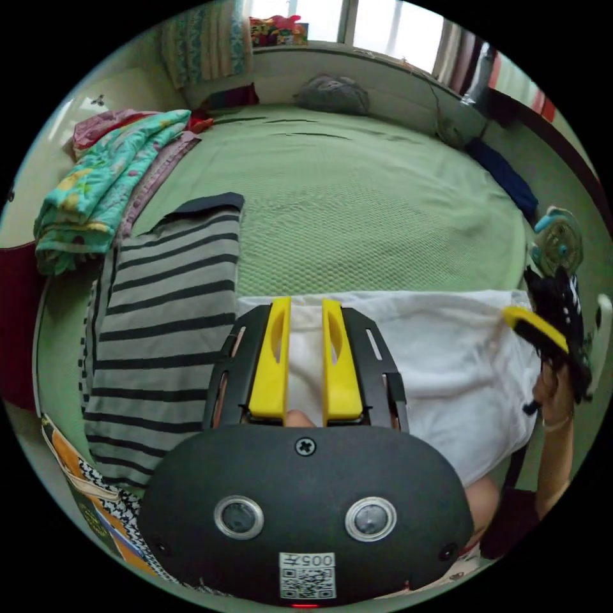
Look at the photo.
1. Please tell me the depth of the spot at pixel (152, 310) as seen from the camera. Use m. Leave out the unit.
0.180
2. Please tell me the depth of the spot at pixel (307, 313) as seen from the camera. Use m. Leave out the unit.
0.195
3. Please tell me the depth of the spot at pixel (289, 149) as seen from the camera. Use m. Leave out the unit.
0.380
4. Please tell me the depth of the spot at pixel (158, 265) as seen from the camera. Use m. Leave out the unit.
0.204
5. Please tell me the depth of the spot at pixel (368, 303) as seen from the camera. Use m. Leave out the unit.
0.222
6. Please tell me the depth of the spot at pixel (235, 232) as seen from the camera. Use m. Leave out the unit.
0.231
